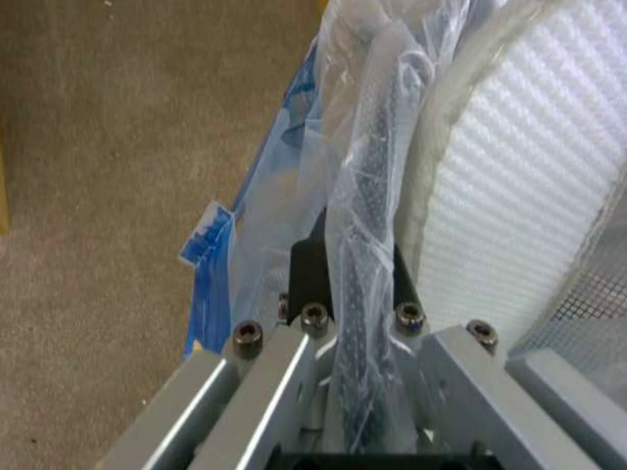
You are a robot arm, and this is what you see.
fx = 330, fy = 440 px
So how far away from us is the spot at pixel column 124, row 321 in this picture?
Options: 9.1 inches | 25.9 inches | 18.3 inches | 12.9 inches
18.3 inches
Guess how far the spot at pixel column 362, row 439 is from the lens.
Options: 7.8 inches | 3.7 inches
3.7 inches
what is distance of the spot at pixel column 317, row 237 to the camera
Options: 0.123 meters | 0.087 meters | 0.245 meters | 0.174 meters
0.123 meters
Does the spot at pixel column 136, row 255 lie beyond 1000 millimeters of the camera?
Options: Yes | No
No
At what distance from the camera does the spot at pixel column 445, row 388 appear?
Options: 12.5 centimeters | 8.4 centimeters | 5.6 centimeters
8.4 centimeters
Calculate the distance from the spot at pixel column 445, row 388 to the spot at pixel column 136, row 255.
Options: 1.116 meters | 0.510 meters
0.510 meters
